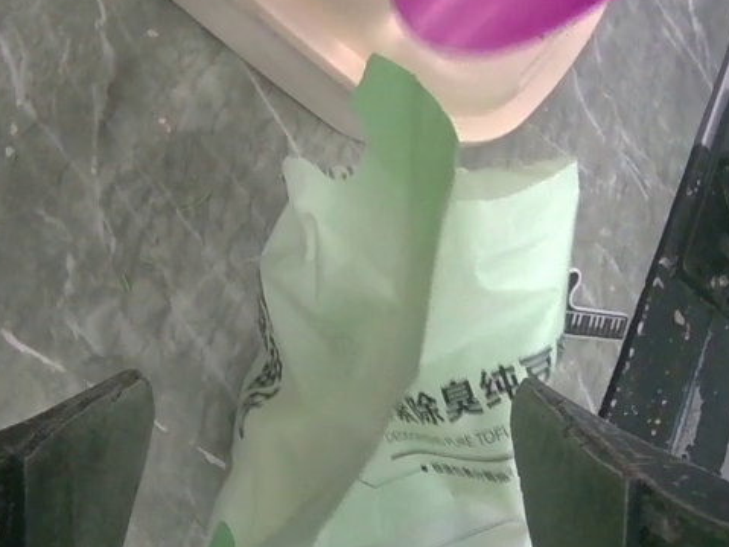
Tell me the distance between the camera and point (507, 95). Reply in plain English. -> 0.314 m.
Tell me the distance between the camera and point (375, 105). Reply in plain English. -> 0.190 m.
Tell me the distance between the camera and point (2, 351). Reply in plain English. -> 0.275 m.
Tell me the distance between the camera and point (90, 358). Reply in plain English. -> 0.291 m.
